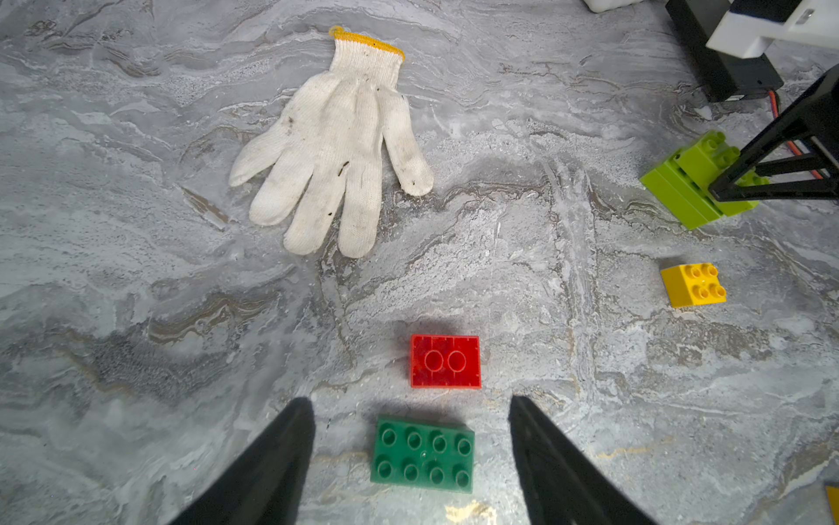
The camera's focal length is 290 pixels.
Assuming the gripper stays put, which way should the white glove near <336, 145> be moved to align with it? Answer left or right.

right

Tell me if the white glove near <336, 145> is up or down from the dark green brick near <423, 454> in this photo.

up

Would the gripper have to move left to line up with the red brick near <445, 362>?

no

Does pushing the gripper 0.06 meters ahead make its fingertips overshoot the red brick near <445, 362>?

no

